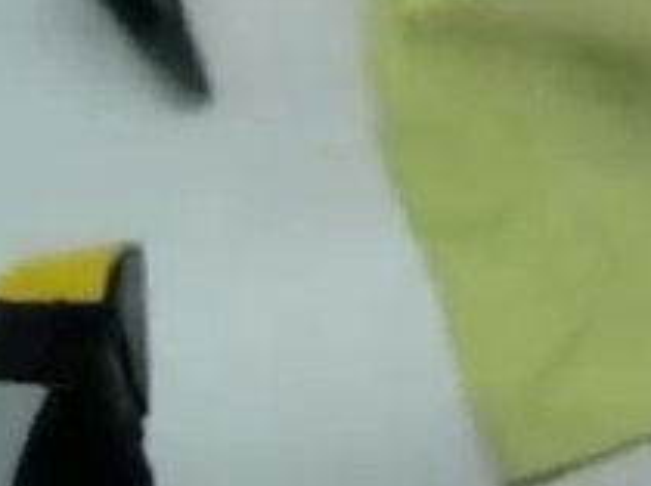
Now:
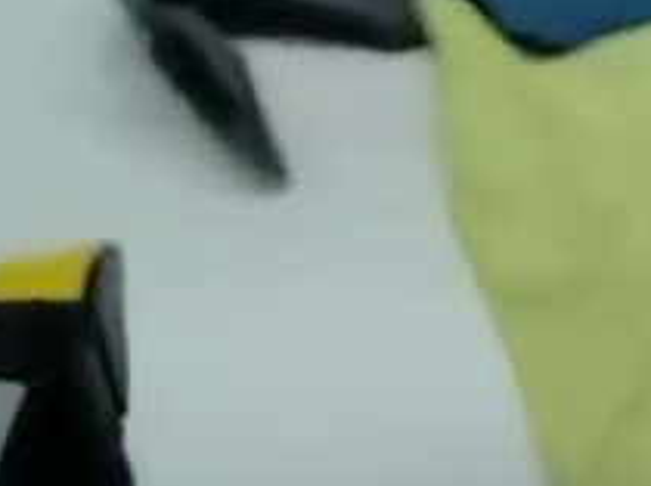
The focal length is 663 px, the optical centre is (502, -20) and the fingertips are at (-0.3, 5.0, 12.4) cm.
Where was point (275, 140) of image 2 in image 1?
[201, 56]
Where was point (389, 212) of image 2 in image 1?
[315, 137]
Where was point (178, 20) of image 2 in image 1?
out of view
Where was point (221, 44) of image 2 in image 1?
out of view
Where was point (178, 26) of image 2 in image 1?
out of view
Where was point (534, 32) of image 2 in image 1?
out of view
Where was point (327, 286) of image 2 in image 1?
[249, 210]
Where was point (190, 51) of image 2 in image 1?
out of view
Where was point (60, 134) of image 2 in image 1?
out of view
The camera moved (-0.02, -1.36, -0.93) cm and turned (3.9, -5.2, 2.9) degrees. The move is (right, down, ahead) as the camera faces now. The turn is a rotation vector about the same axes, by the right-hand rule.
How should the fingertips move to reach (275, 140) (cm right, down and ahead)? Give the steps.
In image 1: (201, 56)
Lens distortion: too large to triangulate
Depth ≈ 26.8 cm
Right of the camera ≈ -9.8 cm
Down from the camera ≈ 6.9 cm
Offset = (right, down, depth) − fingertips = (-9.8, 6.9, 26.8) − (-0.3, 5.0, 12.4) = (-9.5, 1.9, 14.4) cm
Between the fingers? no
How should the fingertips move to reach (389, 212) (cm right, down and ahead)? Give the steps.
In image 1: (315, 137)
Lens distortion: too large to triangulate
Depth ≈ 24.7 cm
Right of the camera ≈ -4.5 cm
Down from the camera ≈ 9.1 cm
Offset = (right, down, depth) − fingertips = (-4.5, 9.1, 24.7) − (-0.3, 5.0, 12.4) = (-4.2, 4.1, 12.3) cm
Between the fingers? no
